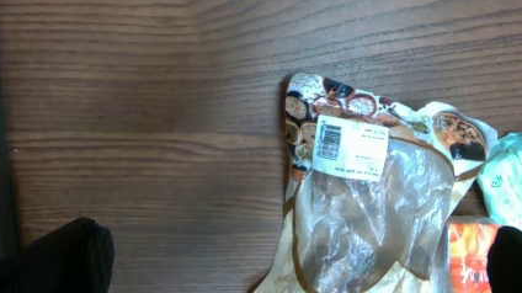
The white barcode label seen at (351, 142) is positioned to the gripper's right.
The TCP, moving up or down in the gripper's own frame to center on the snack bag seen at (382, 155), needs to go 7.9 cm down.
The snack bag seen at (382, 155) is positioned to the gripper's right.
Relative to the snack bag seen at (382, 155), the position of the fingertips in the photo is lower.
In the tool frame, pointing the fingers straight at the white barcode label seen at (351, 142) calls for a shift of 3.7 cm to the right and 7.1 cm down.
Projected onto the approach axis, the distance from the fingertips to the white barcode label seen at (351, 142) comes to 16.0 cm.
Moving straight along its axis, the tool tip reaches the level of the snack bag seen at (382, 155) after 15.6 cm.
